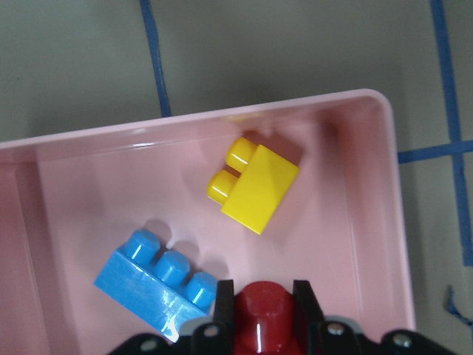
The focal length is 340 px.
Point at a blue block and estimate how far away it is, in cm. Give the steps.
Position in the image: (148, 284)
Edge pixels: (137, 315), (181, 254)
Size in pixels = √((181 − 137)² + (315 − 254)²) = 75 px
Actual size ≈ 6.1 cm
Depth = focal length × actual size ÷ size in pixels = 340 × 6.1 ÷ 75 = 27.7 cm
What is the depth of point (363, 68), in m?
0.292
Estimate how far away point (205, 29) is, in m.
0.299
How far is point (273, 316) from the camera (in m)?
0.133
